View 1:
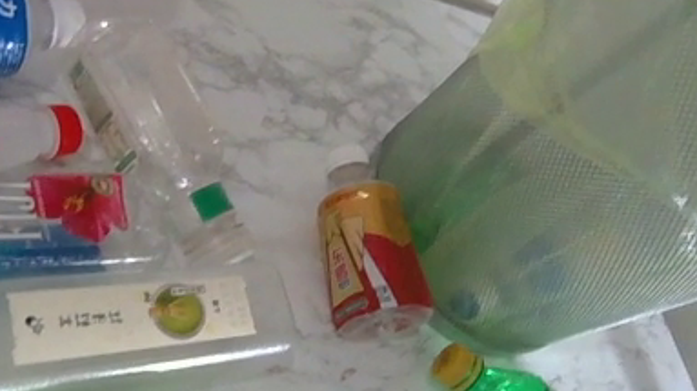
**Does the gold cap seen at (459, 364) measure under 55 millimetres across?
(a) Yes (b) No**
(a)

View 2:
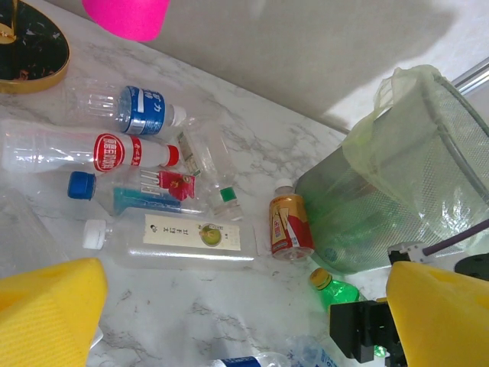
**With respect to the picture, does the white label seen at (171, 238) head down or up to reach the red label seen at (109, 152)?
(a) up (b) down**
(a)

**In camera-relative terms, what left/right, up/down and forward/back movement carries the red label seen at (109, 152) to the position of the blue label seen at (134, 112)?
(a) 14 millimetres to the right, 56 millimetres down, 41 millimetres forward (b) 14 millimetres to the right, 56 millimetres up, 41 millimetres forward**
(b)

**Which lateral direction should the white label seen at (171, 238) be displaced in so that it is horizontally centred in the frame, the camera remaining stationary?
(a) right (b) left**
(a)

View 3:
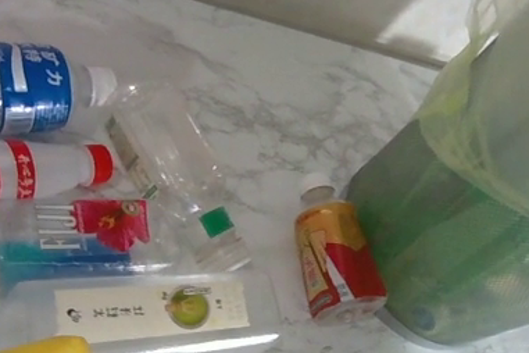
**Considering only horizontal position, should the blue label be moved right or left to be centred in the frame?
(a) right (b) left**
(a)

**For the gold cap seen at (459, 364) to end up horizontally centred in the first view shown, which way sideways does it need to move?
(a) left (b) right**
(a)

